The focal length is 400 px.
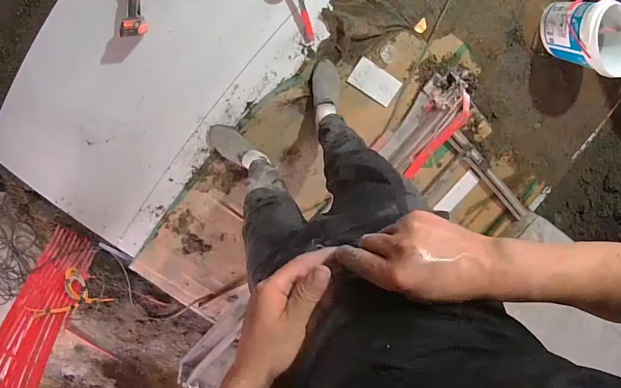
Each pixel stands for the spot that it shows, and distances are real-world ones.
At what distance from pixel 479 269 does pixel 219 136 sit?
1.299 metres

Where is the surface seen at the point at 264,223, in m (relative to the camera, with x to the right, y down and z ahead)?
(-0.102, 0.065, 0.877)

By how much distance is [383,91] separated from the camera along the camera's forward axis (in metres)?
1.494

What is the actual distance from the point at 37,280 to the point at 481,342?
1.964 meters

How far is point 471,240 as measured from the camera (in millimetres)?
360

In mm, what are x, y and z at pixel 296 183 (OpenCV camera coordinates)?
(-59, -42, 1643)

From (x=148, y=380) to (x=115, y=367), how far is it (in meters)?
0.223

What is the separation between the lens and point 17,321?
1.309m

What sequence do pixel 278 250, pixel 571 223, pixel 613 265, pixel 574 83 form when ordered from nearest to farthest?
pixel 613 265 → pixel 278 250 → pixel 574 83 → pixel 571 223

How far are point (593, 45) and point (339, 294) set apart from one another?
1591 millimetres

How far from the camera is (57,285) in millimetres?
1658

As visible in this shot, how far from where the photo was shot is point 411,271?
1.126 ft

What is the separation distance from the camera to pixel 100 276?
1780 mm

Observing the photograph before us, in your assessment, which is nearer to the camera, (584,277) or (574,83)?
(584,277)

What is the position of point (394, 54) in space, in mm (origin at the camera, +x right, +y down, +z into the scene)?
(324, -540, 1457)

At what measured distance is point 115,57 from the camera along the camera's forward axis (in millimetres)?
1295

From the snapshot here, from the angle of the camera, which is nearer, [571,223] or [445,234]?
[445,234]

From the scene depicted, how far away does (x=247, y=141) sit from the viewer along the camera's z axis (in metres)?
1.520

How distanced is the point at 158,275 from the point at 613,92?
2.743 metres

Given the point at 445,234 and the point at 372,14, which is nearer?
the point at 445,234

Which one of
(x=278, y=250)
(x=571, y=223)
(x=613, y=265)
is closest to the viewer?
(x=613, y=265)

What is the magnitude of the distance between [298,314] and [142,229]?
1.440 metres

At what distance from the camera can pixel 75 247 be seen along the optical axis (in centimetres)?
168.4
